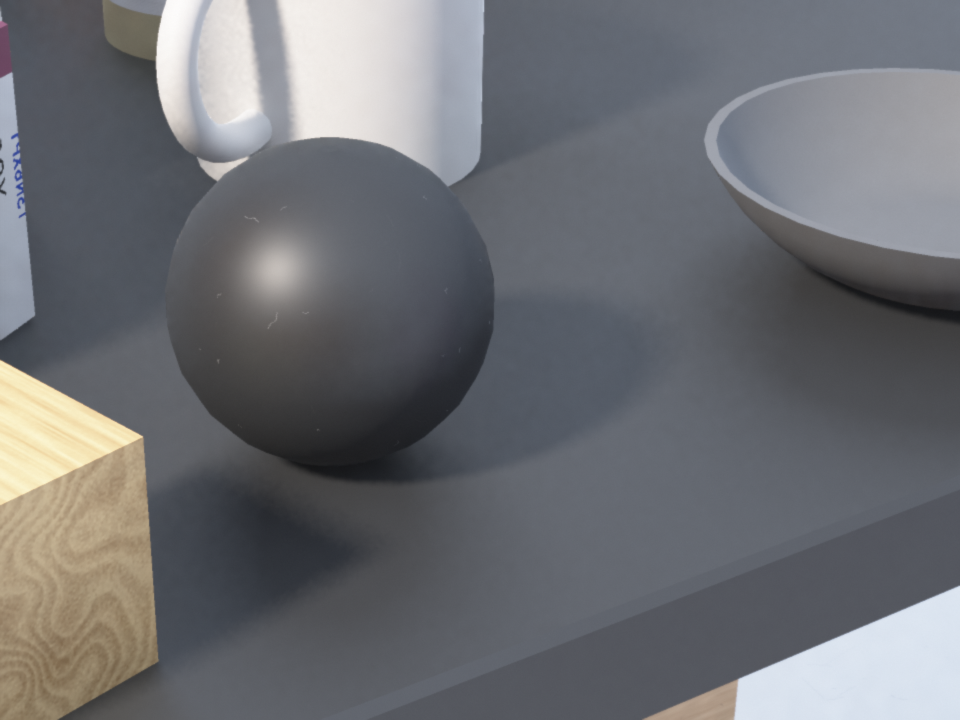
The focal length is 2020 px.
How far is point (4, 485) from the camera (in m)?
0.322
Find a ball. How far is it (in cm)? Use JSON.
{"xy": [330, 301], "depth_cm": 37.7}
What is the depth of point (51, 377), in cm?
44.9
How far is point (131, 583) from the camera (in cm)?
34.6
